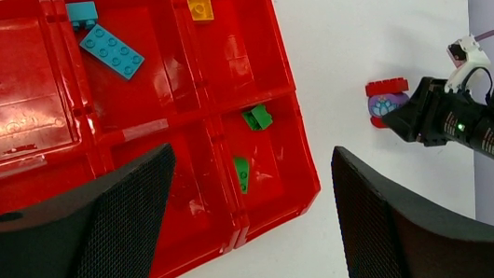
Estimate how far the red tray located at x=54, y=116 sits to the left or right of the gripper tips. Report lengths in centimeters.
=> 22.3 centimeters to the left
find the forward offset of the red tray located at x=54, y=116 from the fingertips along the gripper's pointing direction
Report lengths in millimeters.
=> About 156 millimeters
